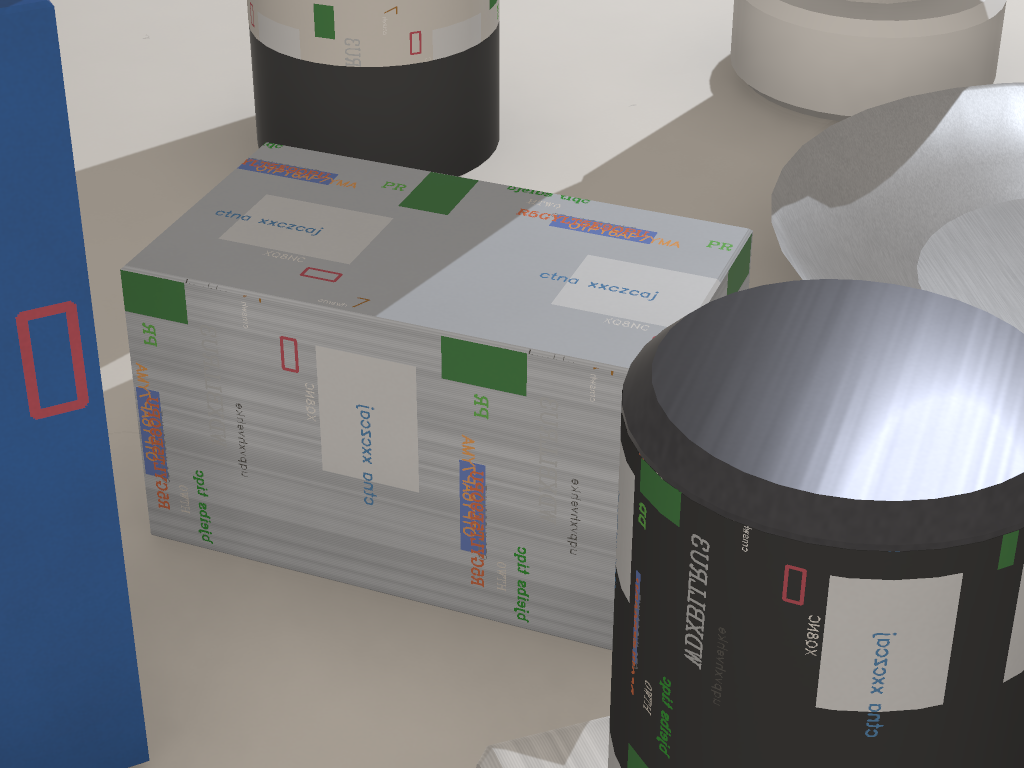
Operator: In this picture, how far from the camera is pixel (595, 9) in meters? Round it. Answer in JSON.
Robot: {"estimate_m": 0.72}
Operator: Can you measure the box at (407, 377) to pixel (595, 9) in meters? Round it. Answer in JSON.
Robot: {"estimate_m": 0.35}
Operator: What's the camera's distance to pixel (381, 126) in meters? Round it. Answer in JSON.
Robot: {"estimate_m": 0.59}
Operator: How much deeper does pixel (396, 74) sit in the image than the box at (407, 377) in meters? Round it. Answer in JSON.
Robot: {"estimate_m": 0.18}
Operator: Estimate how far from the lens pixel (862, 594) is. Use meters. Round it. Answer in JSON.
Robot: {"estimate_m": 0.26}
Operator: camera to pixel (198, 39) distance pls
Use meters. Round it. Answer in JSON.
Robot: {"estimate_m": 0.70}
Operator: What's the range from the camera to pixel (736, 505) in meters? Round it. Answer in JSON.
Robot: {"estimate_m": 0.26}
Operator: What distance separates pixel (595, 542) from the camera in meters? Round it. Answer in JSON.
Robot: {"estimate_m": 0.41}
